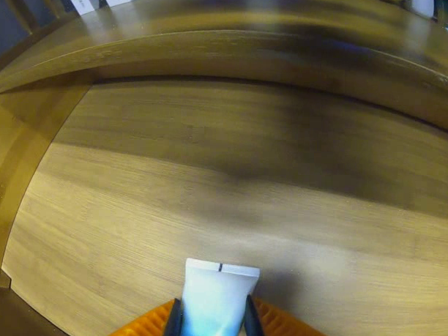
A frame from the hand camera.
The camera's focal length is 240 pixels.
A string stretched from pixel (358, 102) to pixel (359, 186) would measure 10.0cm.
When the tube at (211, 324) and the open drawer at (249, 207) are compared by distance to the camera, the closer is the tube.
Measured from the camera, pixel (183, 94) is 22.2cm away.
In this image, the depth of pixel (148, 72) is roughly 24.3cm.
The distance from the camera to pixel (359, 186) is 15.3cm.
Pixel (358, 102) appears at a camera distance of 19.3cm.
